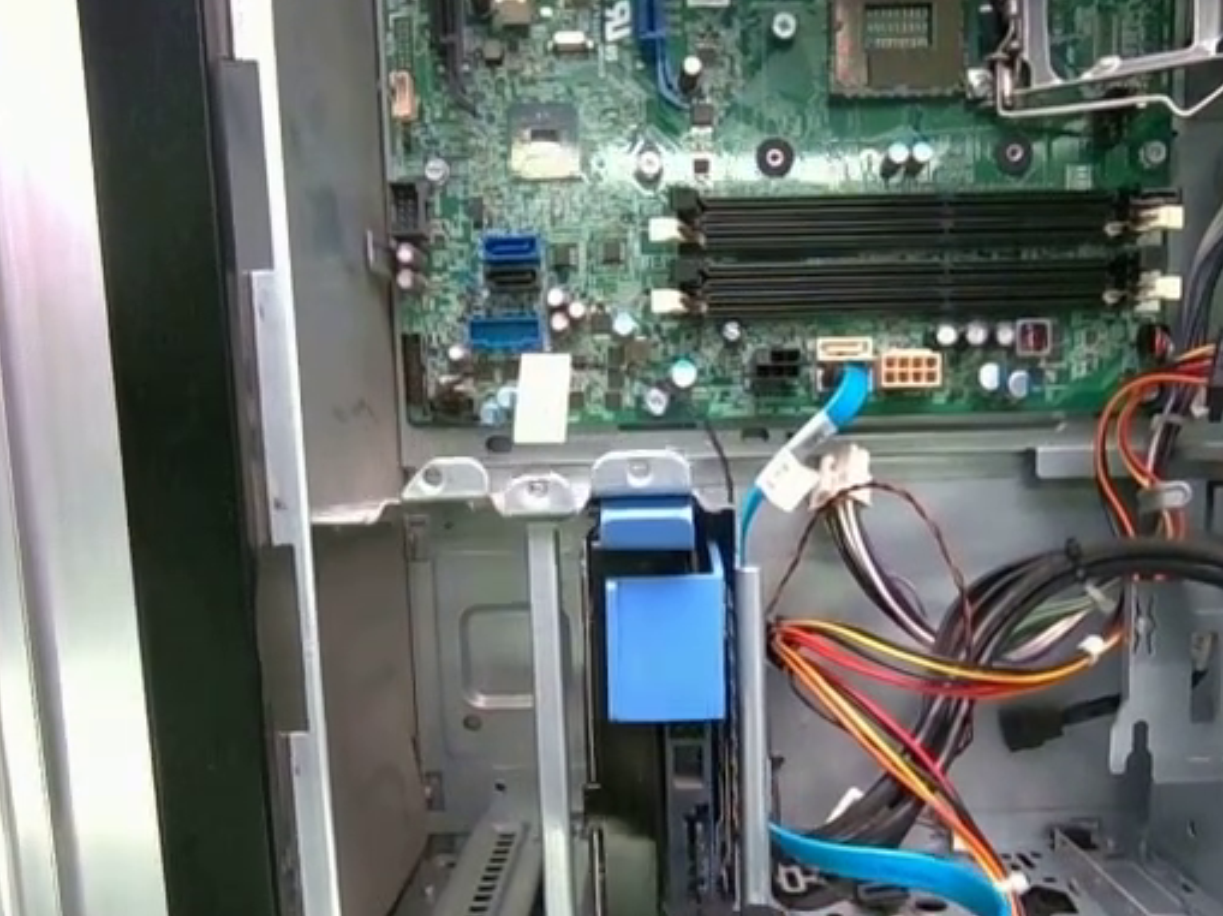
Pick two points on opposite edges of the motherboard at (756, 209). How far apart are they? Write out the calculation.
Physical size ≈ 23.3 cm
Edge pixels: (390, 209), (1171, 209)
Size in pixels = 1171 - 390 = 781 px
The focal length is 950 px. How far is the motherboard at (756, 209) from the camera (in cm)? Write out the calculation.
Depth = focal length * physical size / size in pixels = 950 * 23.3 / 781 = 28.3 cm
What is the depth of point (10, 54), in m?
0.305
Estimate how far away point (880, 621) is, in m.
0.318
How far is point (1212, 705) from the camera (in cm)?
27.3
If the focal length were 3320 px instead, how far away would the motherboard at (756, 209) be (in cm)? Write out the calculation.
Depth = focal length * physical size / size in pixels = 3320 * 23.3 / 781 = 99.0 cm
